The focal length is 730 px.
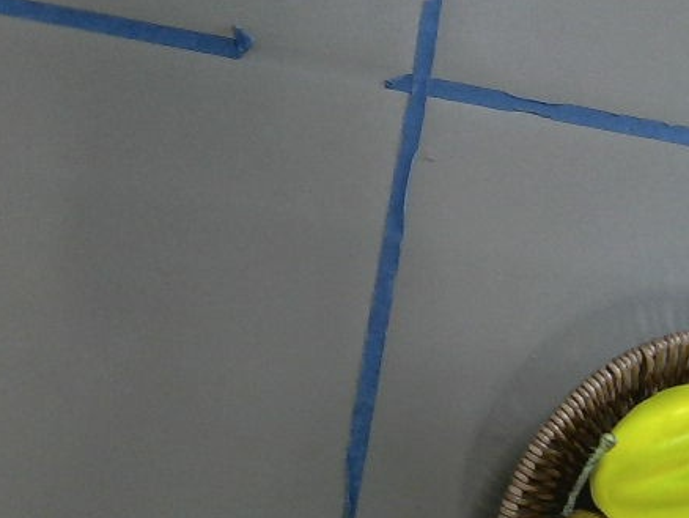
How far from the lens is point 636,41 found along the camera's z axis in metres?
0.383

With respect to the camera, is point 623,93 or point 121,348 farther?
point 623,93

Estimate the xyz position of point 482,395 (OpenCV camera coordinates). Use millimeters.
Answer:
(68, 68, 355)

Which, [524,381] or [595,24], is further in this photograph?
[595,24]

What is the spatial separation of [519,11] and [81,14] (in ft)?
0.730

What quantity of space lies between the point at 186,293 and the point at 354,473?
0.119 meters

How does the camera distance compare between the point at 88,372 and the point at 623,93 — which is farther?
the point at 623,93

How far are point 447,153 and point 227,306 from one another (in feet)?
0.442

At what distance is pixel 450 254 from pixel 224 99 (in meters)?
0.137

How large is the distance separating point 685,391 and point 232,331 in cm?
21.2

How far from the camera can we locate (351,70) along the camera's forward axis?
37.5 centimetres

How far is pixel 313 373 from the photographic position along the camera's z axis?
35.4cm

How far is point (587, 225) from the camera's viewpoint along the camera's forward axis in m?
0.369

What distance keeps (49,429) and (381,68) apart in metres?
0.239

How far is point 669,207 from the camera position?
372mm

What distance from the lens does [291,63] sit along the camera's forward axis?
37.4 cm

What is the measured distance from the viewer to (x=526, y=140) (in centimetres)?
37.3

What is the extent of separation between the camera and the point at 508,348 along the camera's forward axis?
14.12 inches

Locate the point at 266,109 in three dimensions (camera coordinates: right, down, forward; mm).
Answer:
(-39, -75, 370)

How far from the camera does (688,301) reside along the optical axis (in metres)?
0.365

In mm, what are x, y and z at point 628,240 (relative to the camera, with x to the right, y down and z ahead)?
(147, -10, 368)
